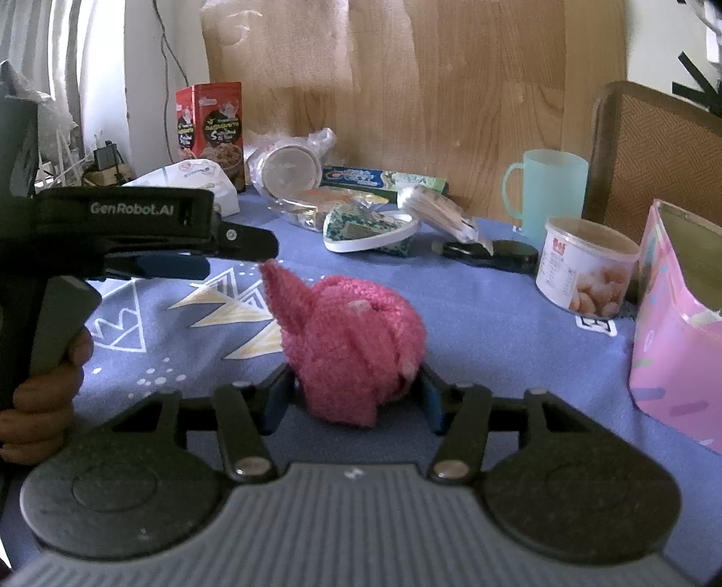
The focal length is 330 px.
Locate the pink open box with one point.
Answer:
(677, 325)

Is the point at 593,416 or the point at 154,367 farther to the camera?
the point at 154,367

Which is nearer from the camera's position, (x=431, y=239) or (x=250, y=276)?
(x=250, y=276)

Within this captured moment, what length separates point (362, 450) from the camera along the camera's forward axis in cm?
12.8

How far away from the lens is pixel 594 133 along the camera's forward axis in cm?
30.4

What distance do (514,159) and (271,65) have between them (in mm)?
445

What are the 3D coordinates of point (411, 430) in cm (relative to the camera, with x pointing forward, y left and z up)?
(13.6, -2.6, -6.1)

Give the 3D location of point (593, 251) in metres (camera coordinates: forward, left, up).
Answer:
(0.183, -0.163, 0.026)

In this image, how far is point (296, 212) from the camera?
34.2 cm

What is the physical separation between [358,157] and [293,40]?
0.248 m

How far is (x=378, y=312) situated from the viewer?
130 mm

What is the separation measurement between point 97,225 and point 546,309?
262mm

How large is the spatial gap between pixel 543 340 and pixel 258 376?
16.9cm

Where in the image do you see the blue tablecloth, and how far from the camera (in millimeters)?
(497, 325), 198 millimeters

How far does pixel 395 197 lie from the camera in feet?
1.424

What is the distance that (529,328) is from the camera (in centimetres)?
19.5

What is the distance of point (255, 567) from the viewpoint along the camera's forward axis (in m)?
0.033

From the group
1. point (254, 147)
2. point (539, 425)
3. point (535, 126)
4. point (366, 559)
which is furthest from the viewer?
point (254, 147)

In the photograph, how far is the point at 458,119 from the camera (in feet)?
1.338

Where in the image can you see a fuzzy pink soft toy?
(352,343)
